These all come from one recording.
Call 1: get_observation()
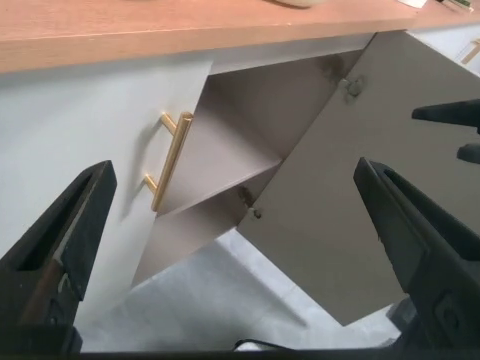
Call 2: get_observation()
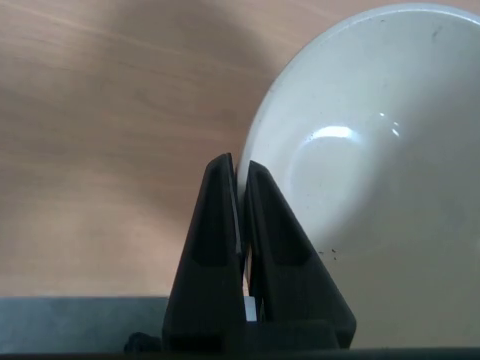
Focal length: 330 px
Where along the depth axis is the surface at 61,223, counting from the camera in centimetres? approx. 13.0 cm
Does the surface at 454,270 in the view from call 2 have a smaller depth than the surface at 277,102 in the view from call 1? yes
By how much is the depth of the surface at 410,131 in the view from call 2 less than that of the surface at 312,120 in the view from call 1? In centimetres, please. 48.8 cm
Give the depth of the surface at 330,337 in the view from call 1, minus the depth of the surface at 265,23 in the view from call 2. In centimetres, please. 79.0 cm
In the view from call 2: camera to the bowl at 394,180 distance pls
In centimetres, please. approx. 21.3 cm
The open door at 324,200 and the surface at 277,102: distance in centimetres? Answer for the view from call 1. approx. 24.1 cm
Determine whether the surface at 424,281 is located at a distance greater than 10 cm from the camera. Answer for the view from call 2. yes
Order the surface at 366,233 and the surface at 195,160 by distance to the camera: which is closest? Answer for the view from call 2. the surface at 195,160
